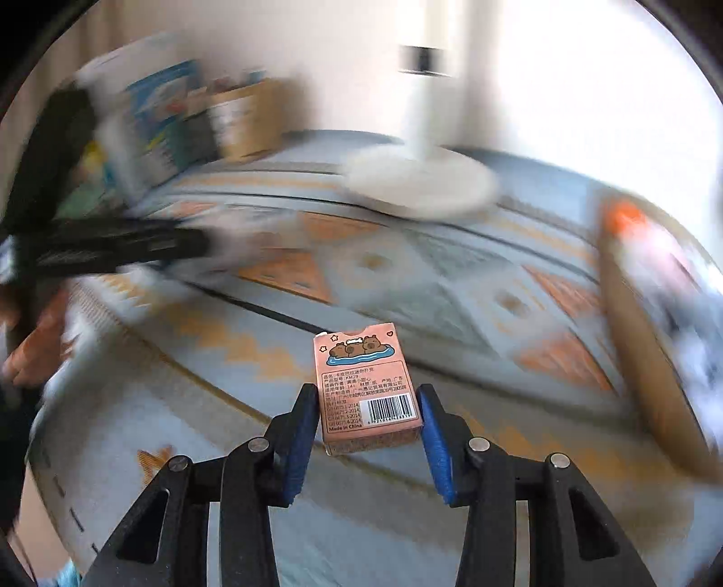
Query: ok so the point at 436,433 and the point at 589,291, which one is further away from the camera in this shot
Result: The point at 589,291
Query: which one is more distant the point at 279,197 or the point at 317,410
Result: The point at 279,197
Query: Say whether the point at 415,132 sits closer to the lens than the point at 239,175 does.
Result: Yes
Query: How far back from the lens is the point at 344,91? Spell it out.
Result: Eleven inches
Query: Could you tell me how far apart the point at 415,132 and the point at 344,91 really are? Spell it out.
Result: Six inches
